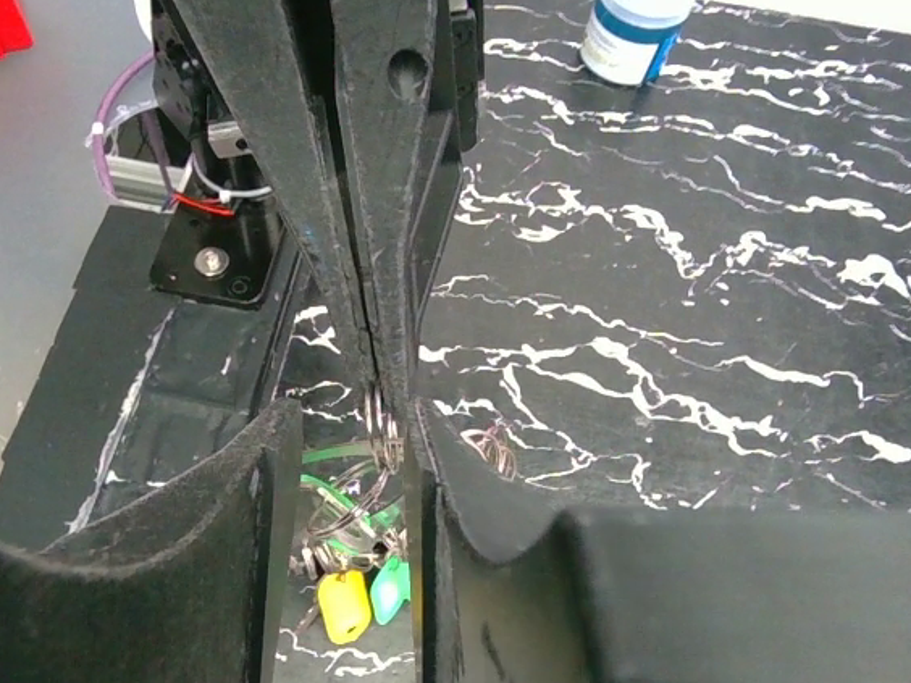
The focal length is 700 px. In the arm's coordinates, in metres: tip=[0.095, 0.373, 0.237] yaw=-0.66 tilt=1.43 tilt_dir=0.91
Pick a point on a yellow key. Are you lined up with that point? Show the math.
Yellow key: at (343, 598)
Where the gripper would land, going straight down: (341, 594)
Error right in the image ≈ 0.001 m
Error up in the image ≈ -0.001 m
Image right, in the arm's axes = (cos(yaw), sin(yaw)) = (cos(-0.66), sin(-0.66)) = (0.790, -0.613)
Image up, in the arm's axes = (-sin(yaw), cos(yaw)) = (0.613, 0.790)
Move = error right × image right + error up × image up = 0.001 × (0.790, -0.613) + (-0.001) × (0.613, 0.790) = (0.000, -0.001) m
New position = tip + move = (0.095, 0.373) + (0.000, -0.001) = (0.095, 0.372) m
Length of the move = √(0.000² + (-0.001)²) = 0.001 m
Lined up (within 0.02 m)? 0.001 < 0.02, so yes
